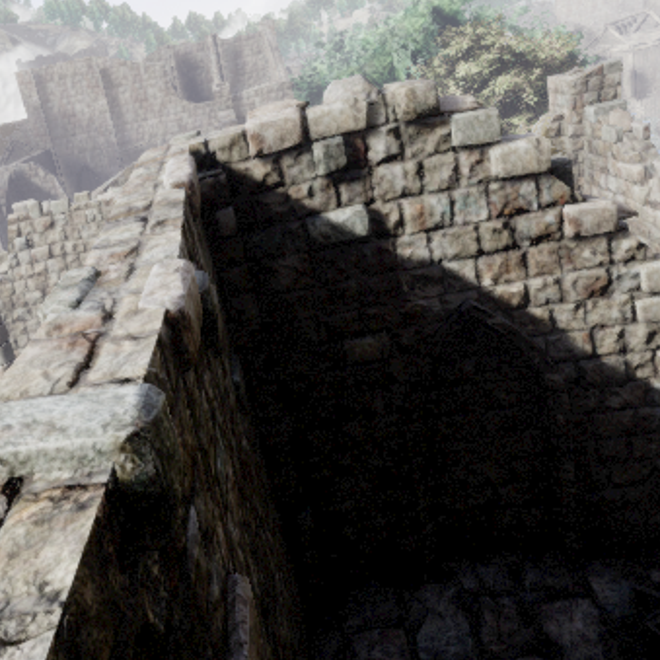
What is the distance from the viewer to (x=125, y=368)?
2.26 metres

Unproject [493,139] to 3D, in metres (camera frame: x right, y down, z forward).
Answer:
(1.78, -2.19, 7.20)

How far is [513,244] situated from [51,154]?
1771 inches

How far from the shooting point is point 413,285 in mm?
7883

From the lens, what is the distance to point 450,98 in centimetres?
717

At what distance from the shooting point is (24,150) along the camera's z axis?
4379cm

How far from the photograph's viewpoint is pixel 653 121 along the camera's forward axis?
58112 millimetres

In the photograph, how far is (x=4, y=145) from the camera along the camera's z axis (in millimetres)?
43011

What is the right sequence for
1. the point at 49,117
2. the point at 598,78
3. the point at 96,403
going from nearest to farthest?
the point at 96,403
the point at 598,78
the point at 49,117

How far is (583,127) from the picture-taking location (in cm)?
1695

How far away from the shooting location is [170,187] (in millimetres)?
4958

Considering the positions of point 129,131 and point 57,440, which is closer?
point 57,440

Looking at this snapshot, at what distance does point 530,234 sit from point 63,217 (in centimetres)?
1309

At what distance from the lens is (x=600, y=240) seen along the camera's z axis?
8.02 meters

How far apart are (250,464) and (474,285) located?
3615mm

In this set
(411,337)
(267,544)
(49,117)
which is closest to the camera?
(267,544)

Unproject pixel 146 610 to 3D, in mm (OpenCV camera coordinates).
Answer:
(-554, 811, 1890)

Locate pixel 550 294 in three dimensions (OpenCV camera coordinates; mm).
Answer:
(2584, -504, 8189)

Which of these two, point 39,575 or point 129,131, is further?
point 129,131

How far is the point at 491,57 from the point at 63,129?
32.0 metres

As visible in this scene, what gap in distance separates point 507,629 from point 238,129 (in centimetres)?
731

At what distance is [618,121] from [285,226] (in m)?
11.9
